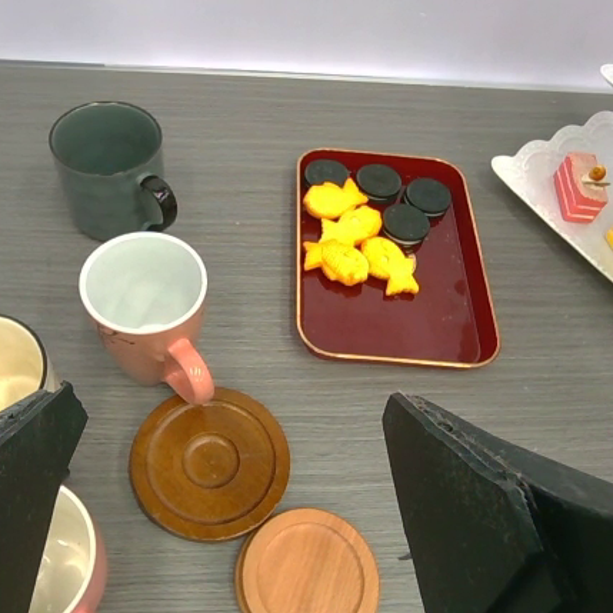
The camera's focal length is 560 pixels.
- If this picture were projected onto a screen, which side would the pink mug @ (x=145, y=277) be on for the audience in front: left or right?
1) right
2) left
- 2
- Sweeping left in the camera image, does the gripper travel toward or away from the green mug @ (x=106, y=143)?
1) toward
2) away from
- 1
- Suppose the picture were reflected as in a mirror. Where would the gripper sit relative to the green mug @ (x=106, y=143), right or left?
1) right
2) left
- 2
